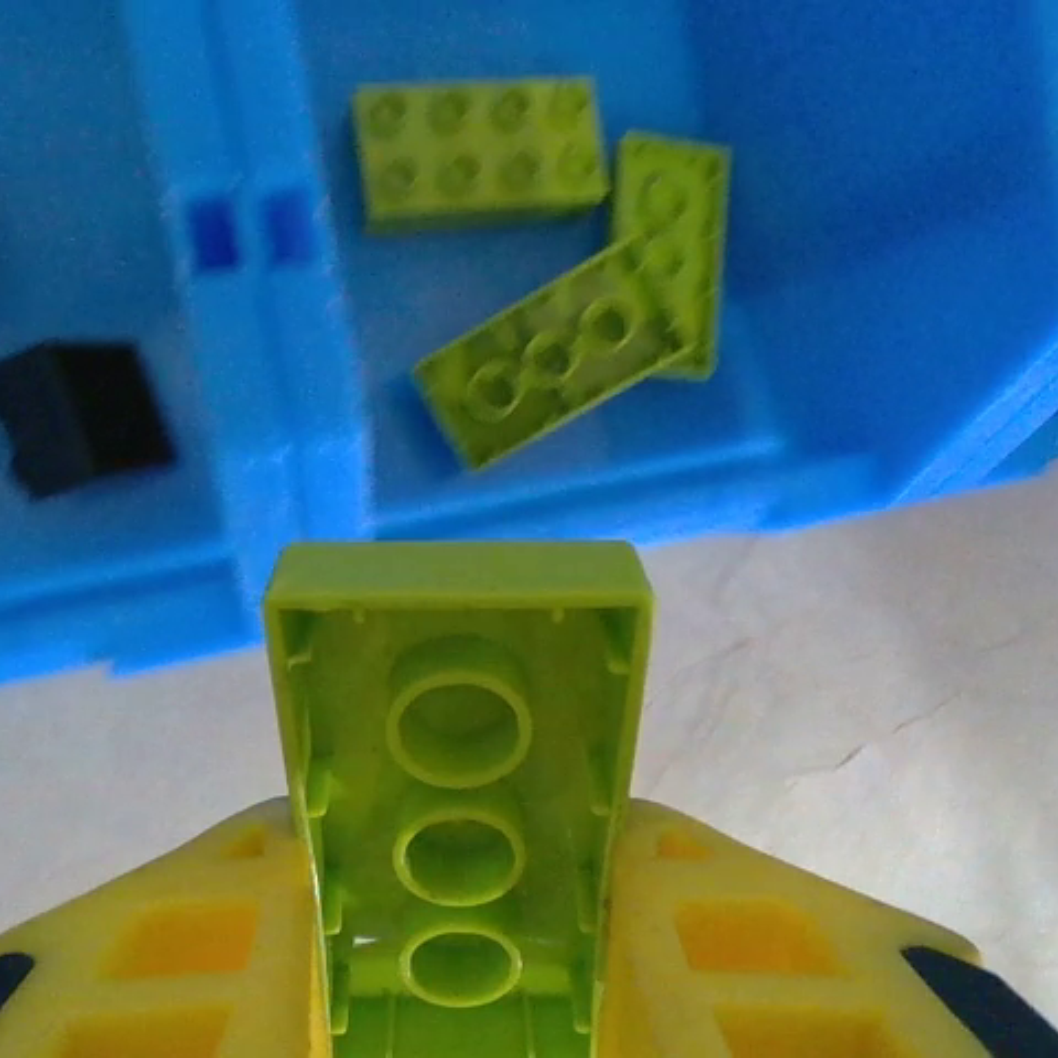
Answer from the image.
<question>Could you tell me how long one of the green bricks is in the real world?
[A] 0.065 m
[B] 0.139 m</question>
<answer>A</answer>
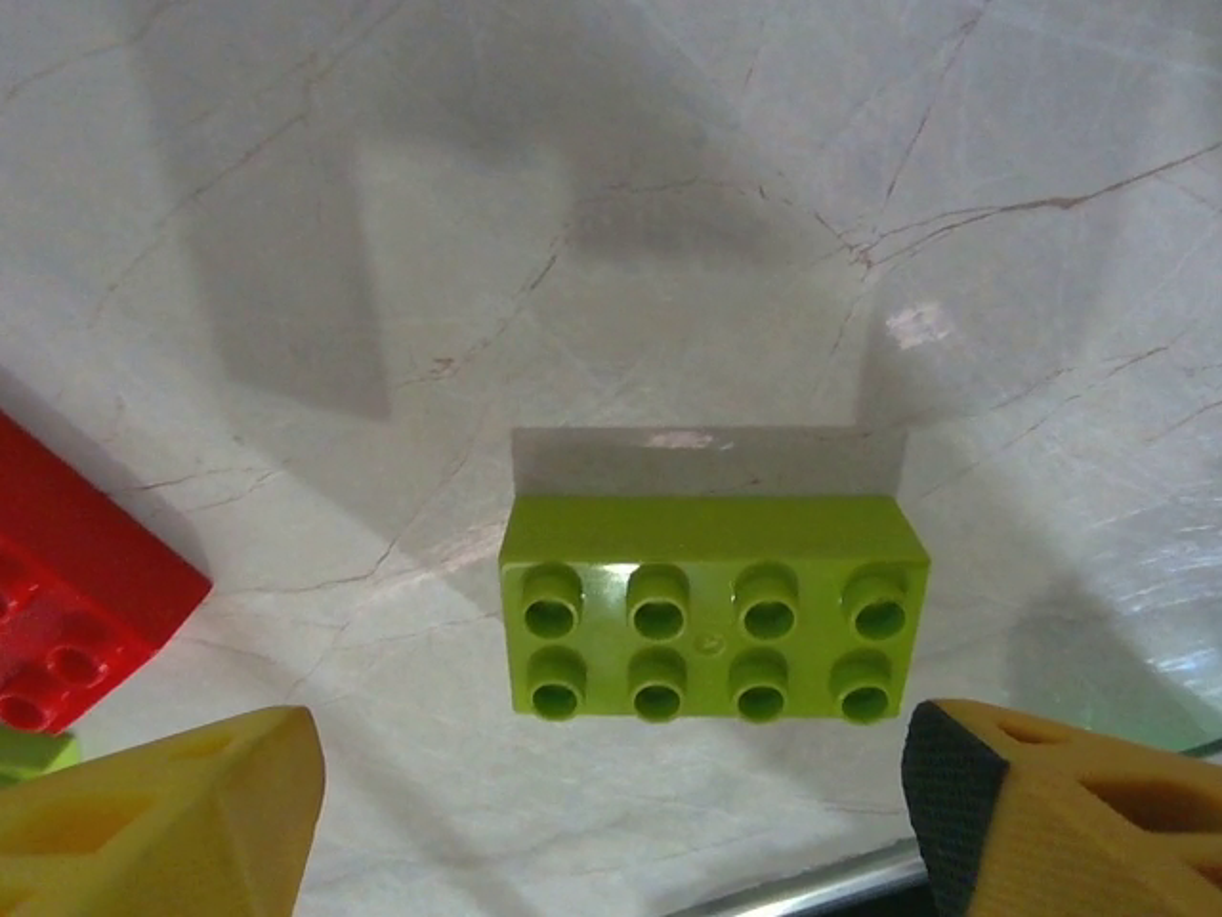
<question>Could you tell me how long the lime-green brick is in the real world?
[A] 0.062 m
[B] 0.008 m
[C] 0.031 m
[D] 0.015 m</question>
<answer>A</answer>
